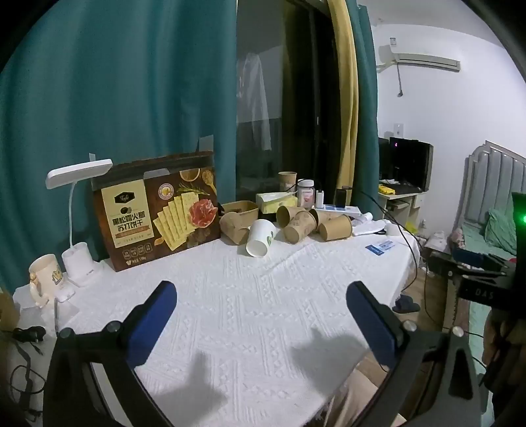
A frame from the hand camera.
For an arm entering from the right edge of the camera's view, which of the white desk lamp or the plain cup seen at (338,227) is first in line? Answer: The plain cup
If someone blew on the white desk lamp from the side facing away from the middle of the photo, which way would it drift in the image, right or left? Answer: Right
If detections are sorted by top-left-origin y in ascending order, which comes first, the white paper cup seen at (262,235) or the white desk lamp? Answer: The white desk lamp
